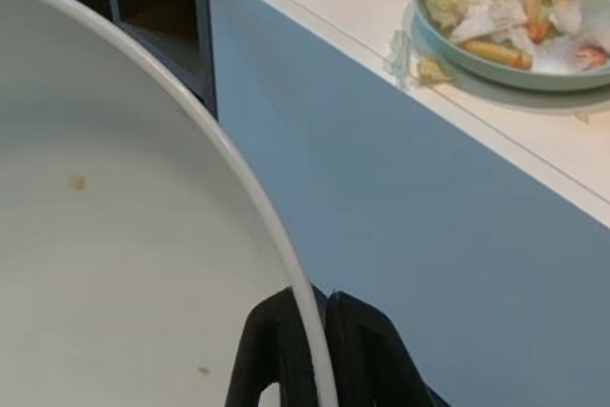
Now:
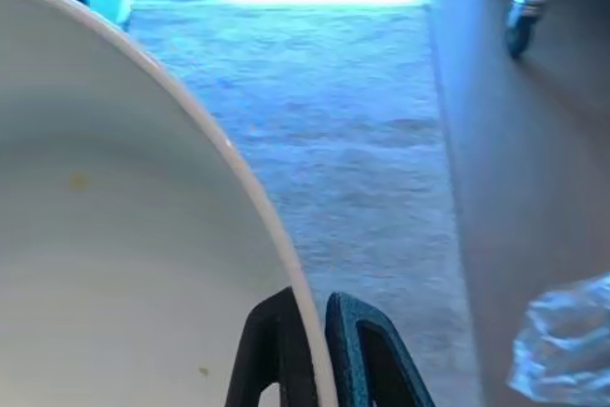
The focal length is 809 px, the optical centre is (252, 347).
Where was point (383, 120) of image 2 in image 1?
hidden
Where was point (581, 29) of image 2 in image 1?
out of view
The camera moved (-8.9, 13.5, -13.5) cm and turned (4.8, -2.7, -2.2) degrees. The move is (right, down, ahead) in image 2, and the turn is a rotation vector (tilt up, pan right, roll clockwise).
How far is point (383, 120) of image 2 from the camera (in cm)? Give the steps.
Same point in image 1: hidden, so can't triangulate
Estimated depth ≈ 140.5 cm
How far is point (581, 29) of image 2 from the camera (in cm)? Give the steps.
Same point in image 1: out of view, so can't triangulate
Estimated depth ≈ 160.0 cm
